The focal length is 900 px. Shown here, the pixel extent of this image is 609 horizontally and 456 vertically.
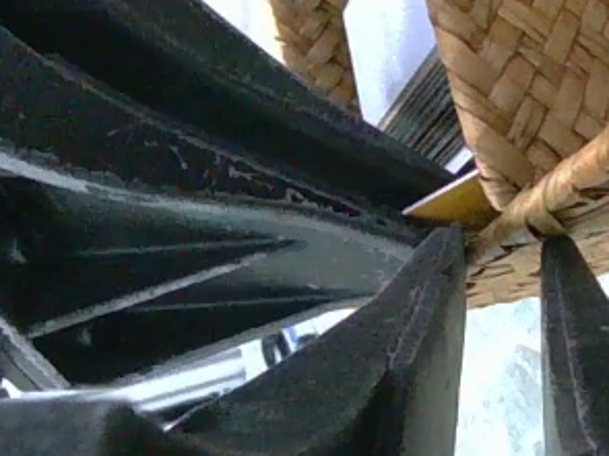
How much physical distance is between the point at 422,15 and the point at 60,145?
7.5 cm

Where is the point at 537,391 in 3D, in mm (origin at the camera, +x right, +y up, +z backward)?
(72, -51, -277)

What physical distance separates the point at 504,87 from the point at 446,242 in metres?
0.03

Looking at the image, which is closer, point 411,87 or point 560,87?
point 560,87

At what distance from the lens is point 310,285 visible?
183 millimetres

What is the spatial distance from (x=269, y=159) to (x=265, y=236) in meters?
0.02

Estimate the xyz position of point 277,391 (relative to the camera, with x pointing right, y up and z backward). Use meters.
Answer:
(-0.002, -0.014, -0.084)

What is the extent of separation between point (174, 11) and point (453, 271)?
2.90 inches

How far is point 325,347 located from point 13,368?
0.10 meters

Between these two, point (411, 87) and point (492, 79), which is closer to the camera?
point (492, 79)

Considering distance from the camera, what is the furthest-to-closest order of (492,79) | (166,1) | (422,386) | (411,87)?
(411,87)
(166,1)
(492,79)
(422,386)

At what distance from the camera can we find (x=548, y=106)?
0.14m

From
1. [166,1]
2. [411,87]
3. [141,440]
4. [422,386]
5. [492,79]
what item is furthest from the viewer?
[411,87]

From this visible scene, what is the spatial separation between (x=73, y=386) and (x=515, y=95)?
0.10 meters

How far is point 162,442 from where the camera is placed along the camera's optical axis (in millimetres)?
41

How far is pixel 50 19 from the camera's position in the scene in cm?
15.8

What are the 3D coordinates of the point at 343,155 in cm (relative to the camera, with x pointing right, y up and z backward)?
(0.8, 1.4, -17.5)

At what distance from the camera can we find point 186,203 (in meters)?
0.15

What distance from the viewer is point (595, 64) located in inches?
5.45

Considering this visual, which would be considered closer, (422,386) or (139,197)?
(422,386)

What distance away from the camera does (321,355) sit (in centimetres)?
9.4

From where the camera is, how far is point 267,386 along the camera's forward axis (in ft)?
0.29

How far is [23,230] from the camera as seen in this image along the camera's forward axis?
0.566ft
